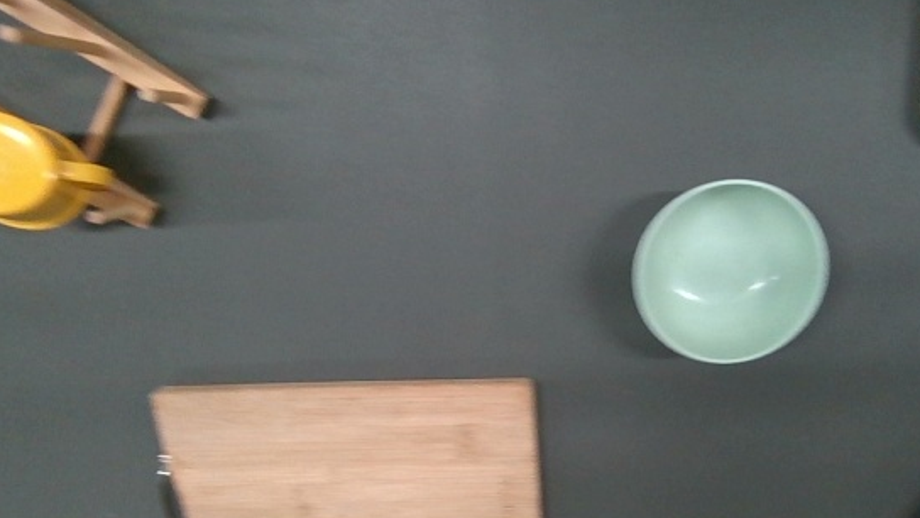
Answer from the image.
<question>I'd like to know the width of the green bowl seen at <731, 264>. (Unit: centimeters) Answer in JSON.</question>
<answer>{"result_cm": 13.7}</answer>
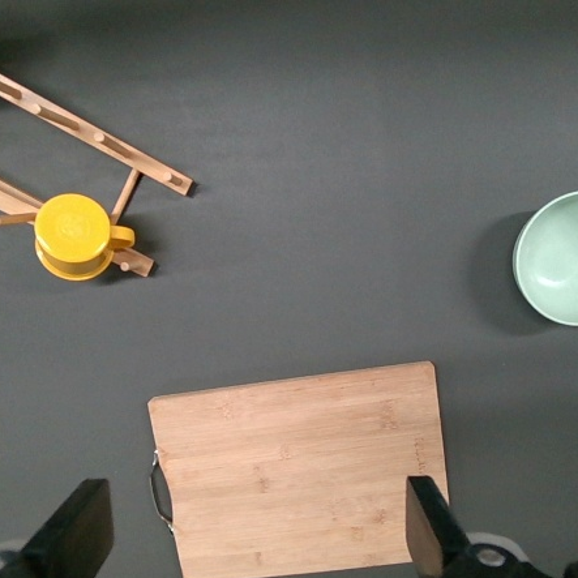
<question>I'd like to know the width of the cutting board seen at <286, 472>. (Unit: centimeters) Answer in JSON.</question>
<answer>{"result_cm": 32.4}</answer>
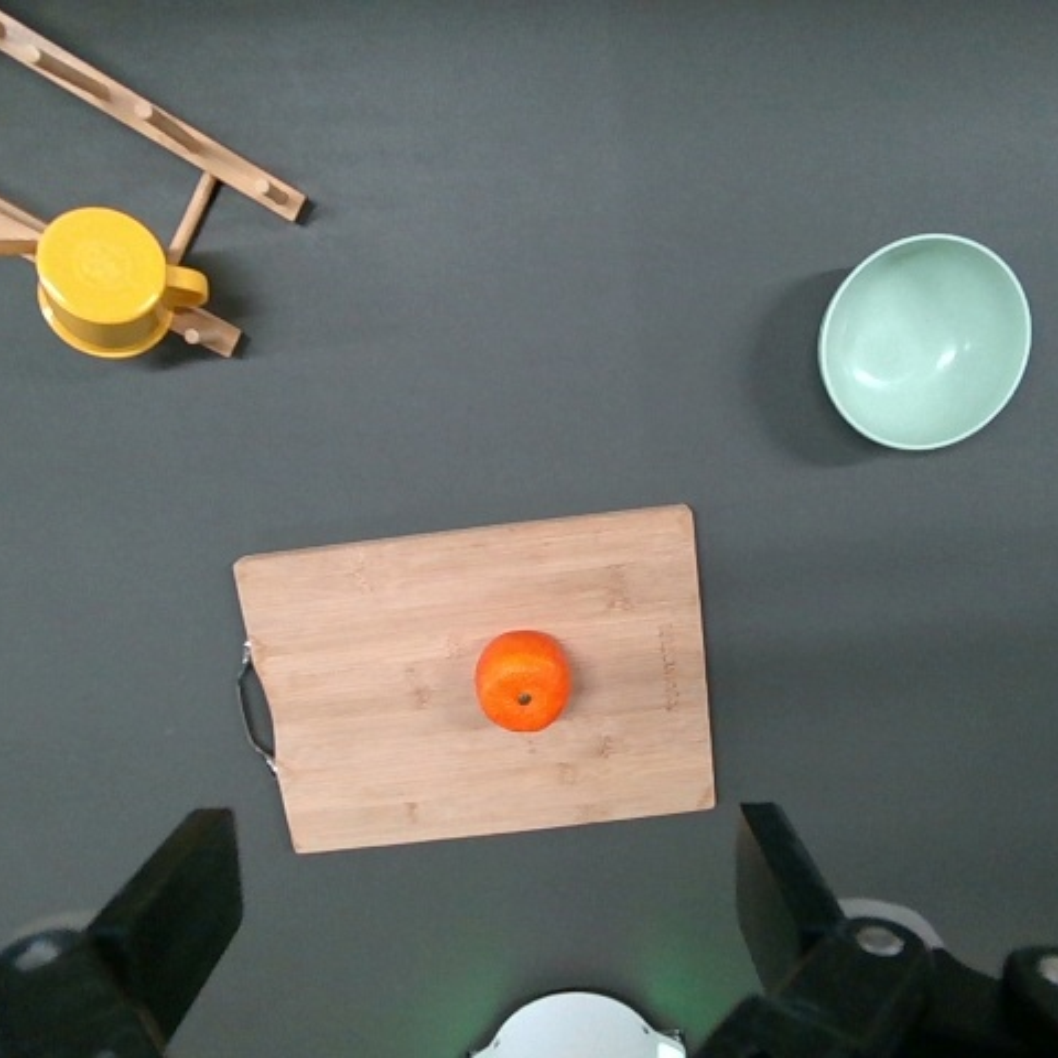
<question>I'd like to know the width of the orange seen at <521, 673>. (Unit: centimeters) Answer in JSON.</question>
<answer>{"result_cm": 6.4}</answer>
